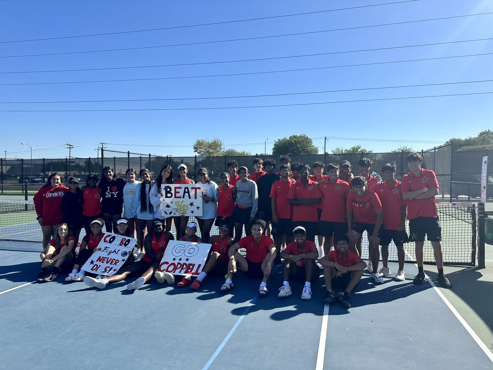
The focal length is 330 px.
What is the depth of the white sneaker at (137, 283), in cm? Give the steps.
Opposite edges: (127, 289), (145, 278)
Actual size parallel to the image plane ≈ 34.2 cm
Size in the image = sqrt((145 - 127)^2 + (289 - 278)^2) = 21 px
Depth = focal length * actual size / size in the image = 330 * 34.2 / 21 = 537.4 cm
